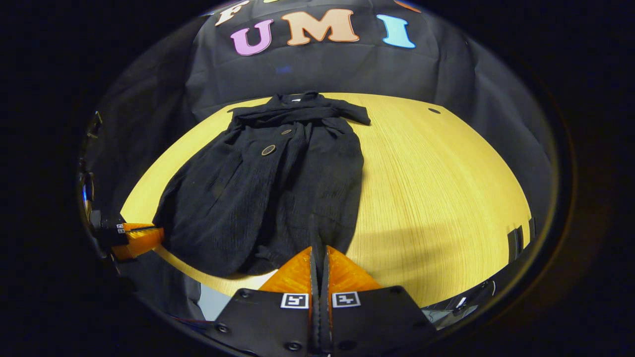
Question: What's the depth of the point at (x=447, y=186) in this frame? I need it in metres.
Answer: 0.196 metres

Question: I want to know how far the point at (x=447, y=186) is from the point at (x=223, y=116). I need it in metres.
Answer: 0.733 metres

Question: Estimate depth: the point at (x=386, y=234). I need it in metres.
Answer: 0.159 metres

